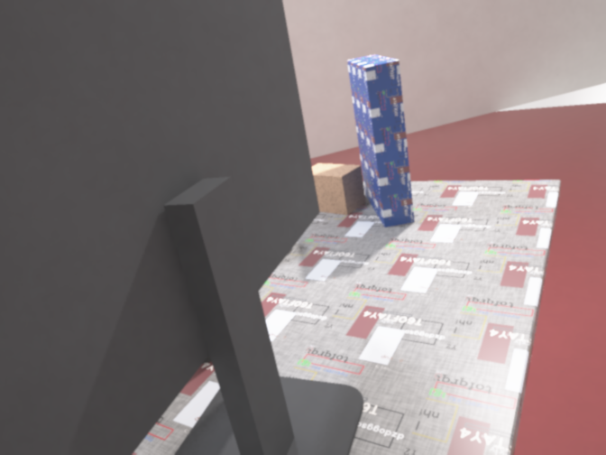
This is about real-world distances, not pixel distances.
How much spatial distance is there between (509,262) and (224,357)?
505 mm

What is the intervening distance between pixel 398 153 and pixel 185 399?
540 mm

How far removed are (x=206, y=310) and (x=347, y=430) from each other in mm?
208

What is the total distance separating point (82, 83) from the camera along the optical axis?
26.7 centimetres

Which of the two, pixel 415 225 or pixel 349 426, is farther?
pixel 415 225

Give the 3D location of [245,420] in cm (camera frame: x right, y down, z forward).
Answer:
(-4.8, 16.1, 39.7)

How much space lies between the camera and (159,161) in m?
0.328

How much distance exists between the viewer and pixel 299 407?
505mm

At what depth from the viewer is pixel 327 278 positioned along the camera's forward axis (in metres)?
0.768

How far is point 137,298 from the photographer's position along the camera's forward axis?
30.5 centimetres

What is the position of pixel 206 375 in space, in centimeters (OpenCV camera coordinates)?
(-12.2, 18.5, 59.6)

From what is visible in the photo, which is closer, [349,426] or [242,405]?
[242,405]

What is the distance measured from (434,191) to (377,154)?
23.7 centimetres

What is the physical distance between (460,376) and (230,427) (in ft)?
0.821

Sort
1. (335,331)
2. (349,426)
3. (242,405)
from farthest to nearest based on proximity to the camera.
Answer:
(335,331)
(349,426)
(242,405)

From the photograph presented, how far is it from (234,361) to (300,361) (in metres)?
0.232

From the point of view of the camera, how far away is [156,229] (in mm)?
324

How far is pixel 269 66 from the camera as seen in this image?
1.618 ft

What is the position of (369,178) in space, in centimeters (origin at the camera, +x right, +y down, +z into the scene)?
(13.4, -10.0, 98.0)

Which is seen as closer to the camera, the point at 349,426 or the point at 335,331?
the point at 349,426

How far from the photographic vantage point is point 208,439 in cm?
48.5

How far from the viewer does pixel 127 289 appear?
11.69 inches

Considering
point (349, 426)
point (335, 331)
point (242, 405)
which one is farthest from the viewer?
point (335, 331)
